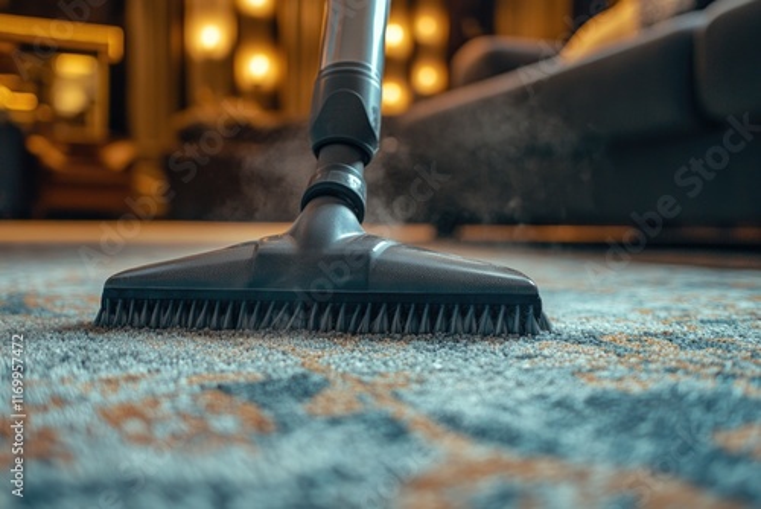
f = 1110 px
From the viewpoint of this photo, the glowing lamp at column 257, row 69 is 404.9 centimeters away.
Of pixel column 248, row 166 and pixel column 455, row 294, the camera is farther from pixel column 248, row 166.
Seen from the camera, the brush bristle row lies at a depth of 68.5 centimeters.
